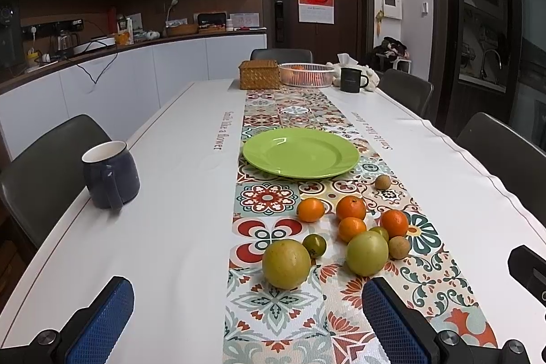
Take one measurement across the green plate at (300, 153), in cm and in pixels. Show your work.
Real span ≈ 22.2 cm
Edges: (241, 150), (359, 156)
Apparent span = √((359 - 241)² + (156 - 150)²) = 118 px
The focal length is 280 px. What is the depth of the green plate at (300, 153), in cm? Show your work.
Distance = focal length × real span / apparent span = 280 × 22.2 / 118 = 52.7 cm
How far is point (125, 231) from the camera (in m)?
0.366
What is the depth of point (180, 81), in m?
2.035
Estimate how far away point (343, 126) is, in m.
0.671
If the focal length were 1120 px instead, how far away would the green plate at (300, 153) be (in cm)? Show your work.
Distance = focal length × real span / apparent span = 1120 × 22.2 / 118 = 210.7 cm
